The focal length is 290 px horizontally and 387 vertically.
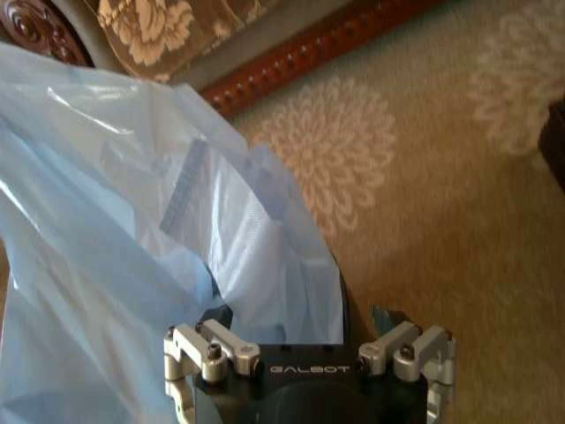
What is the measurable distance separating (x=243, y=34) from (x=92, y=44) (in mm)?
396

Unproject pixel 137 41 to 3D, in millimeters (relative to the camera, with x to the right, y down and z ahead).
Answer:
(-343, -307, 665)

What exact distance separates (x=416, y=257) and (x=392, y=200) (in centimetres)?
11.0

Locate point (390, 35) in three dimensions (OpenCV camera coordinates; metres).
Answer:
(0.300, -0.385, 0.806)

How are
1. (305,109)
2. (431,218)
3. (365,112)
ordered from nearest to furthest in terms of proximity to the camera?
(431,218) → (365,112) → (305,109)

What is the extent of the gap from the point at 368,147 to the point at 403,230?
193mm

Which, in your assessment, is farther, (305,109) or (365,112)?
(305,109)

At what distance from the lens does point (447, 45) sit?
708 mm

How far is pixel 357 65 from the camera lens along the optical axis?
81.8 centimetres

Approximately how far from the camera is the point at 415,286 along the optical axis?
0.509 metres

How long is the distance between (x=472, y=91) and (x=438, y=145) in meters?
0.127

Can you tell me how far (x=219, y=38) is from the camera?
0.662 meters

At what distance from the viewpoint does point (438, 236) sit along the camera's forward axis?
0.527 m

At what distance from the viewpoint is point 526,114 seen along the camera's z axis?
547 millimetres

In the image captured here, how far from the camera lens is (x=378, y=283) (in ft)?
1.775

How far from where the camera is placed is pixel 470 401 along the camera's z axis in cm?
40.7

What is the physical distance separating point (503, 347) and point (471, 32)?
568mm

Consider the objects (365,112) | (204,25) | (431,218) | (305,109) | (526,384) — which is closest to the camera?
(526,384)

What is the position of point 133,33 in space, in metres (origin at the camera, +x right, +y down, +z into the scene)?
(-0.346, -0.317, 0.654)

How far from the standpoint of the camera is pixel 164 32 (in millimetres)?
649

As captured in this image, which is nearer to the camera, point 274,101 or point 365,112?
point 365,112

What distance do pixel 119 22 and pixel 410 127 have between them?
2.255ft

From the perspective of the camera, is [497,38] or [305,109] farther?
[305,109]
